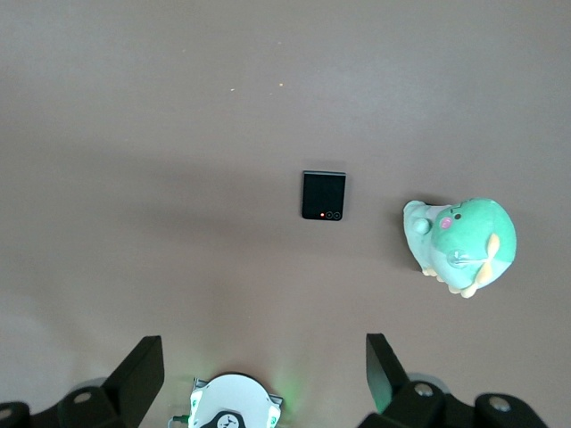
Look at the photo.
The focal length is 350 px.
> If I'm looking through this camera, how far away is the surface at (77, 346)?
711mm
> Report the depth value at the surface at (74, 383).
736mm
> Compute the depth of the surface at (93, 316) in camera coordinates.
691mm
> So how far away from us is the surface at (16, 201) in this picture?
638mm
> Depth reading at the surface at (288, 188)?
602mm
